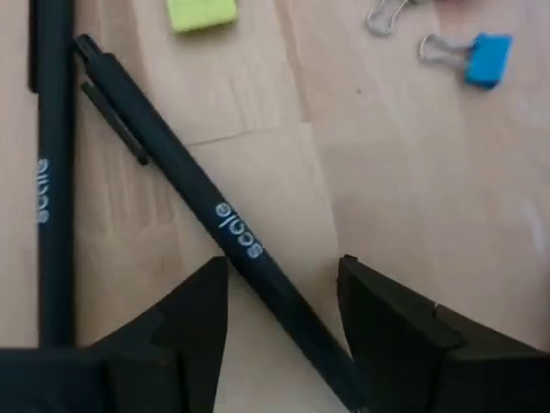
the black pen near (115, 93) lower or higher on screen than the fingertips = Higher
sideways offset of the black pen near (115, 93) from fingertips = Left: 1.9 inches
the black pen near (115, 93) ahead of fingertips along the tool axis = 0.6 inches
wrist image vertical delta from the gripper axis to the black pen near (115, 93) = Up: 1.9 inches
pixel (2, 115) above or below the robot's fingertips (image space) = Above
